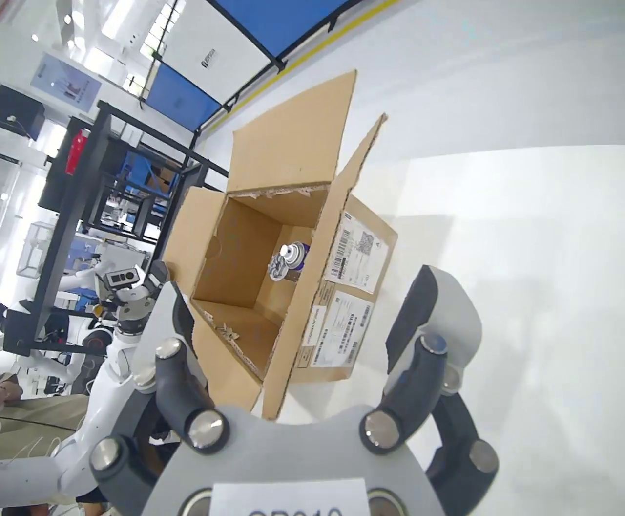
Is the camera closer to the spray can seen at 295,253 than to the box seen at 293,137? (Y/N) N.
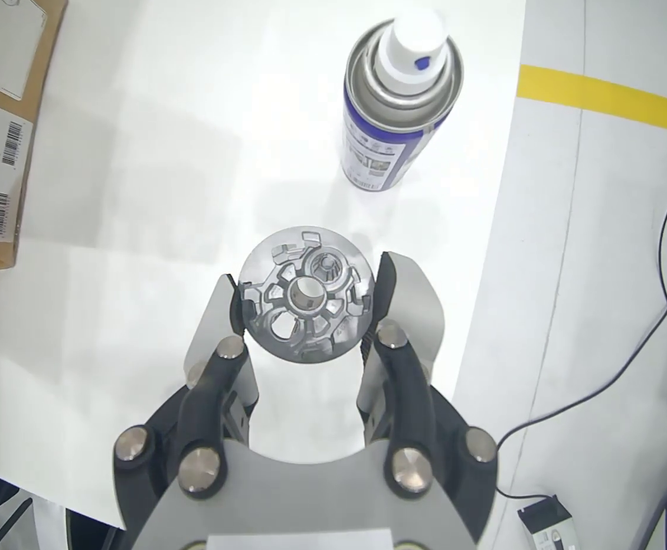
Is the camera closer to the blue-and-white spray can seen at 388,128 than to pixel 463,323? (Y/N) Y.
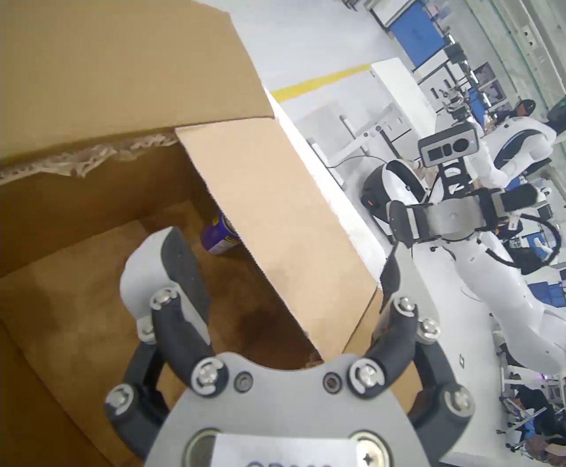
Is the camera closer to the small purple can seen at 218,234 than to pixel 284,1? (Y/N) Y.
